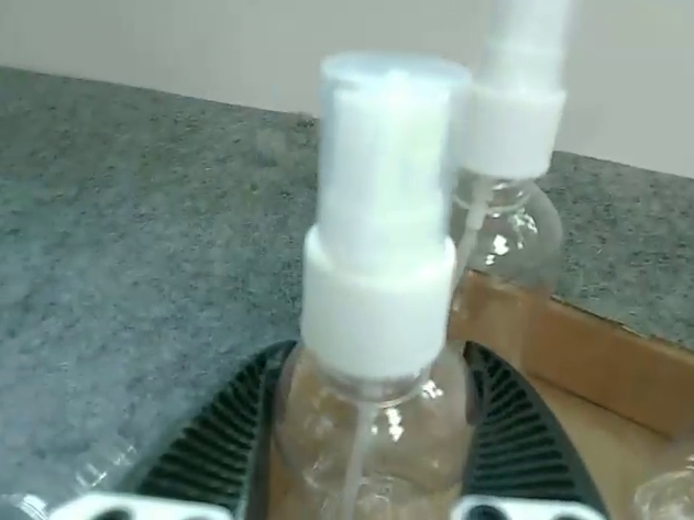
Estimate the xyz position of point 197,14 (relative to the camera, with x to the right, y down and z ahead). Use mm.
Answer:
(-94, -155, 318)

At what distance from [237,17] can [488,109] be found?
0.852 feet

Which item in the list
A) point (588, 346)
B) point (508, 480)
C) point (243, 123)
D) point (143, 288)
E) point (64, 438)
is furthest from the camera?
point (243, 123)

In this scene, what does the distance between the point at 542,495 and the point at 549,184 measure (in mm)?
215

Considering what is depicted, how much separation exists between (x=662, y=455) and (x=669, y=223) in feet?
0.400

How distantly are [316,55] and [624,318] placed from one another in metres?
0.222

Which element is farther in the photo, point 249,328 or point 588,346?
point 249,328

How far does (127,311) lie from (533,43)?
204 millimetres

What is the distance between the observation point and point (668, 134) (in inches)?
9.89

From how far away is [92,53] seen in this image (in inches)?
14.84

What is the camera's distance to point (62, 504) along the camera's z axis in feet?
0.571

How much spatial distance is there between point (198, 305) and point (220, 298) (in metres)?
0.010

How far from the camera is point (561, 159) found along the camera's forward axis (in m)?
0.275

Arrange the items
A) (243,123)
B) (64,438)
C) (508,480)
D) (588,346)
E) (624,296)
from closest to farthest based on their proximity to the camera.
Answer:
(508,480) < (588,346) < (64,438) < (624,296) < (243,123)

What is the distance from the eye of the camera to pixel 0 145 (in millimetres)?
337

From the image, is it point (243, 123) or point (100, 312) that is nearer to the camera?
point (100, 312)

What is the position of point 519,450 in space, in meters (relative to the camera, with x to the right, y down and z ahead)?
(0.031, 0.034, 0.087)

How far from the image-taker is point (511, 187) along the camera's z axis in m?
0.106

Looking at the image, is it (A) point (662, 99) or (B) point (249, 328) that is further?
(A) point (662, 99)

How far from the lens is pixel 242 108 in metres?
0.345

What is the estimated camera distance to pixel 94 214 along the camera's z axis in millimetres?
279

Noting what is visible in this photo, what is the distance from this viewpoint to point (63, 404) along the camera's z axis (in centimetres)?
20.1

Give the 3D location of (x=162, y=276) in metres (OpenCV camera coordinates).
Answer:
(-0.089, 0.008, 0.244)
